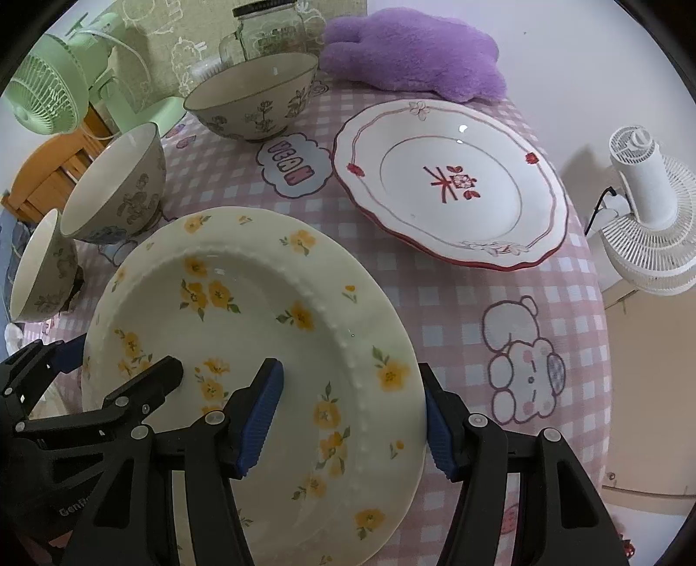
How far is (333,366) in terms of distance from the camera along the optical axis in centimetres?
10.5

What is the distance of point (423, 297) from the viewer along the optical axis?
0.155 m

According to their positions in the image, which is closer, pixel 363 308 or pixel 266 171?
pixel 363 308

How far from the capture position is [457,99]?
227 millimetres

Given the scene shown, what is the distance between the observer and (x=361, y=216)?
0.178 metres

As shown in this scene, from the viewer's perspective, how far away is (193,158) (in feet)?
0.737

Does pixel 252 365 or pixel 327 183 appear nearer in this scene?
pixel 252 365

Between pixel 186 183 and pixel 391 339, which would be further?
pixel 186 183

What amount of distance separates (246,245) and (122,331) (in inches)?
3.97

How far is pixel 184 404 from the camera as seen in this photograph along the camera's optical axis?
12.6 cm

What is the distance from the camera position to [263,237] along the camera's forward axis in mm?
113

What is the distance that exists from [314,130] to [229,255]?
0.177 meters

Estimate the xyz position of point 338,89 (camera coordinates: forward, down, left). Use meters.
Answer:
(0.251, -0.252, 0.009)

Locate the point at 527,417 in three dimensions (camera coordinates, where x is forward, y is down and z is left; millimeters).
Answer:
(123, 72, -109)

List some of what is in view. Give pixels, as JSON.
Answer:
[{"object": "white fan", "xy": [653, 204]}, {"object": "purple plush", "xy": [413, 47]}]

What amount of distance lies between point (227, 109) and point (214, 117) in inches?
0.67

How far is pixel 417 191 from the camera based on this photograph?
0.181 m

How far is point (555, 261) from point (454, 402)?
0.508 feet
